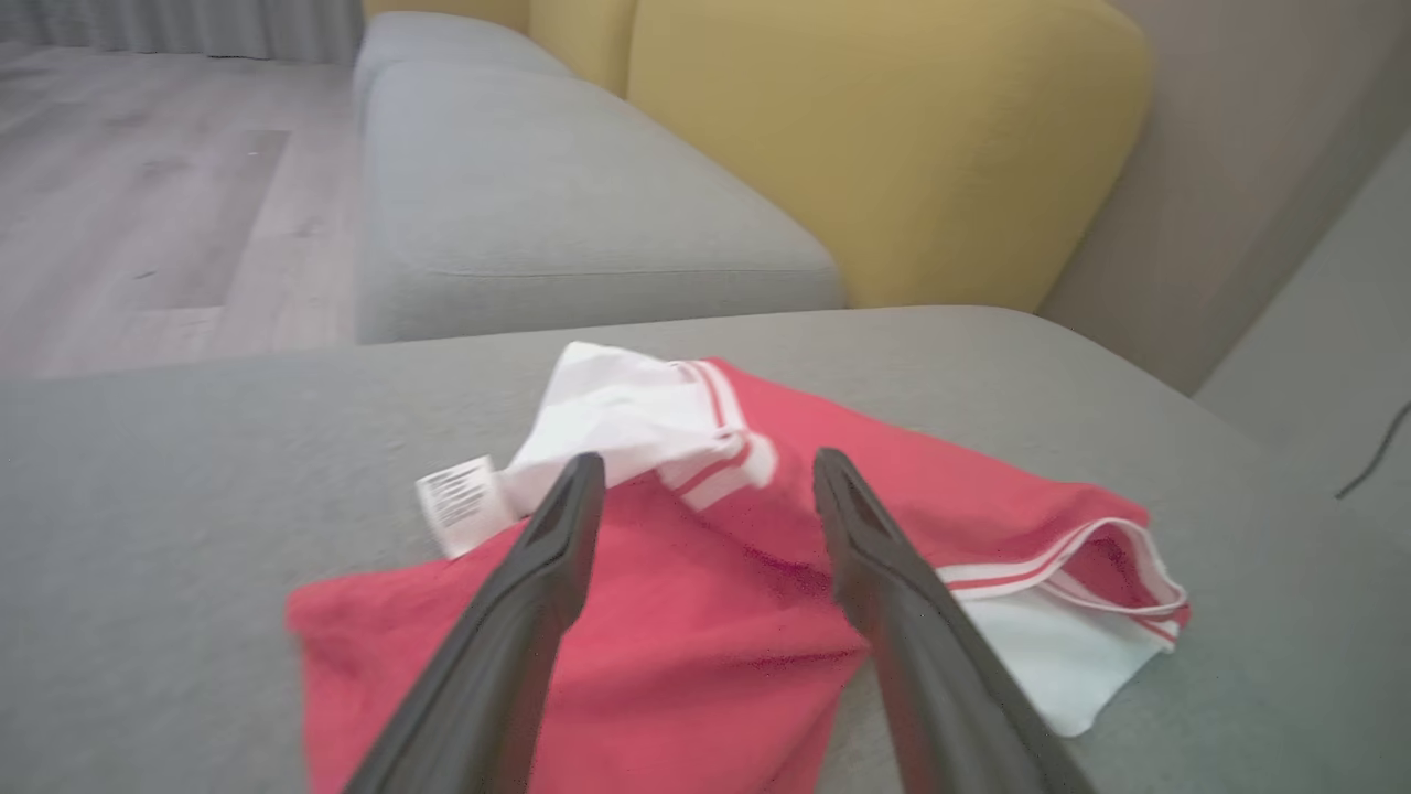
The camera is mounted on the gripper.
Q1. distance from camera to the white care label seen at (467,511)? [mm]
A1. 192 millimetres

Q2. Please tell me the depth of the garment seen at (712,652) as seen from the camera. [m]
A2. 0.157 metres

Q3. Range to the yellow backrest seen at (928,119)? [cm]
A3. 62.7 centimetres

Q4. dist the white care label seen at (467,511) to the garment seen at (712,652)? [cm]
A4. 10.0 centimetres

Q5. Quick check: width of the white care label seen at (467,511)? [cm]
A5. 2.8 centimetres

